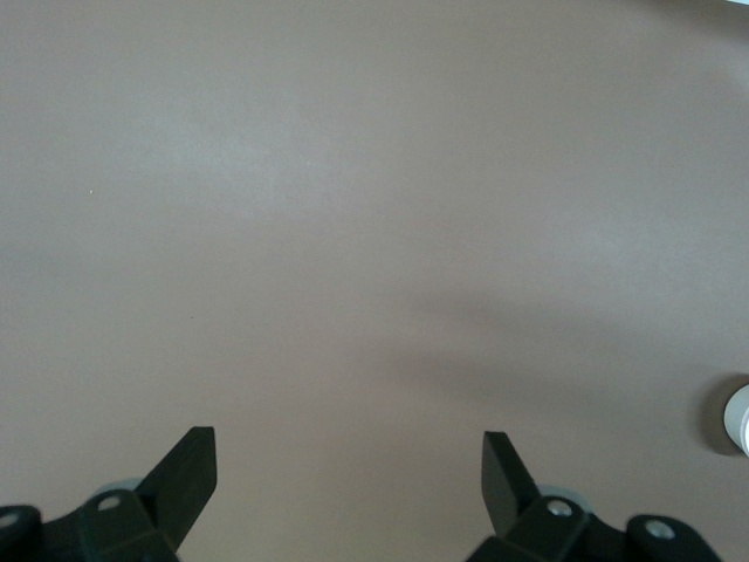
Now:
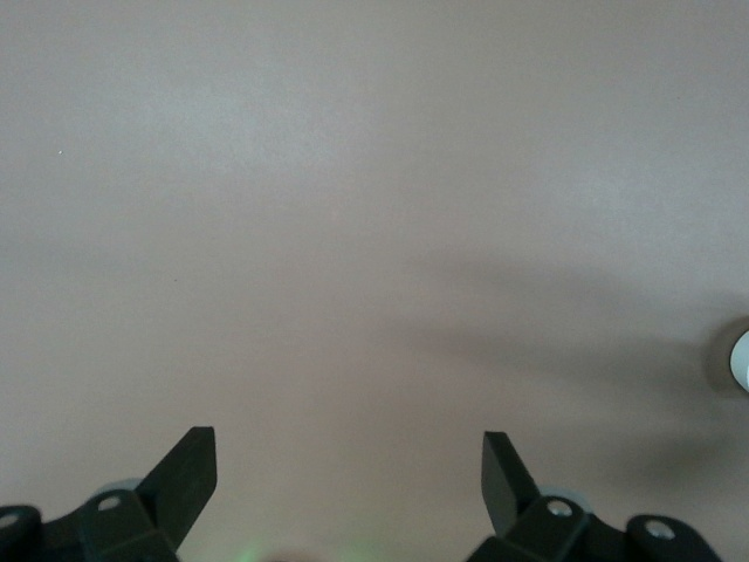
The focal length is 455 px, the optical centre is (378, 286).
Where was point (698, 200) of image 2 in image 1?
[692, 261]
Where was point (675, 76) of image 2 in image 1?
[670, 147]
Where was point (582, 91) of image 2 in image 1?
[584, 157]
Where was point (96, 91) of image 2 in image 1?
[130, 137]
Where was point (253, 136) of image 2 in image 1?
[275, 184]
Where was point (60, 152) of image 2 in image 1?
[90, 192]
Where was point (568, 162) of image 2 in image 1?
[571, 221]
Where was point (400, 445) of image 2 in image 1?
[402, 488]
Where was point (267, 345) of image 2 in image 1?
[276, 384]
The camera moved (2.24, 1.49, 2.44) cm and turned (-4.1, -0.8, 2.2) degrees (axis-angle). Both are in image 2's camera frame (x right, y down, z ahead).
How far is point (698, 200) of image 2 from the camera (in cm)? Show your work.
Same point in image 1: (692, 261)
Lens distortion: small
Without the rotation = (692, 261) rotated by (4.1, 0.8, -2.2) degrees = (702, 215)
Parallax in y = 215 - 200 = 15 px
Pixels from centre = 215 - 286 = -71 px
Depth = (focal length * move down - pixels from centre * move ahead) / parallax = (455 * 1.49 - (-71) * 2.44) / 15 = (677.95 - (-173.24)) / 15 = 851.19 / 15 = 56.7 cm
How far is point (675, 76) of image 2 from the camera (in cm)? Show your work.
Same point in image 1: (670, 147)
Lens distortion: small
Without the rotation = (670, 147) rotated by (4.1, 0.8, -2.2) degrees = (680, 97)
Parallax in y = 97 - 76 = 21 px
Pixels from centre = 97 - 286 = -189 px
Depth = (focal length * move down - pixels from centre * move ahead) / parallax = (455 * 1.49 - (-189) * 2.44) / 21 = (677.95 - (-461.16)) / 21 = 1139.11 / 21 = 54.2 cm
